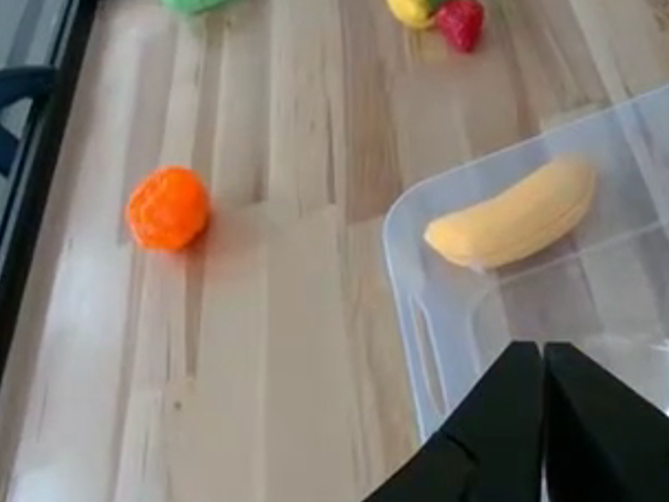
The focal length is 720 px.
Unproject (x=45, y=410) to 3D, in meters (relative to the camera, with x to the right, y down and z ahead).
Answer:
(-0.164, 0.093, 0.457)

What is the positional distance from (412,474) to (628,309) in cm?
28.5

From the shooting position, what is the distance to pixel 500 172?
38.4 centimetres

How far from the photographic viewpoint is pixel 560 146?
0.386 meters

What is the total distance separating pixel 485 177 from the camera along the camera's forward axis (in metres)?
0.385

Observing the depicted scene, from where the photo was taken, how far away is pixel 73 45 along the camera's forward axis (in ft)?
2.219

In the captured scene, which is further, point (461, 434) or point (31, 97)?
point (31, 97)

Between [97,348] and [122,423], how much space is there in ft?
0.200

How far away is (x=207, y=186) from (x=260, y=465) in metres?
0.213

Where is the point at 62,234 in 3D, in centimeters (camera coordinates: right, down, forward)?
(-18.5, -1.1, 54.8)

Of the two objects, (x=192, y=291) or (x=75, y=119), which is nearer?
(x=192, y=291)

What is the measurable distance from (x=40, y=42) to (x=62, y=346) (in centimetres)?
255.9

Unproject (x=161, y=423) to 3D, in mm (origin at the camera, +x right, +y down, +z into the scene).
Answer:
(-89, 92, 407)

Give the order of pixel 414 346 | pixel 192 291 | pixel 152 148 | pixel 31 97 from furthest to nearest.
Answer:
pixel 31 97, pixel 152 148, pixel 192 291, pixel 414 346

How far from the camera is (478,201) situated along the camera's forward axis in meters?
0.381

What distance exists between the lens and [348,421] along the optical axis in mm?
352

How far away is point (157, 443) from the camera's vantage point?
401 millimetres

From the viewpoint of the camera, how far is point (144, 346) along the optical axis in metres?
0.448

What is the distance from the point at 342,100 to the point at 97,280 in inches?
7.79

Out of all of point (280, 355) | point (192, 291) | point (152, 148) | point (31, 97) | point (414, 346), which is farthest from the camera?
point (31, 97)

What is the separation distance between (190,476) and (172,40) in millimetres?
387

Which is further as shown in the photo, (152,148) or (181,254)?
(152,148)

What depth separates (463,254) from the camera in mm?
350
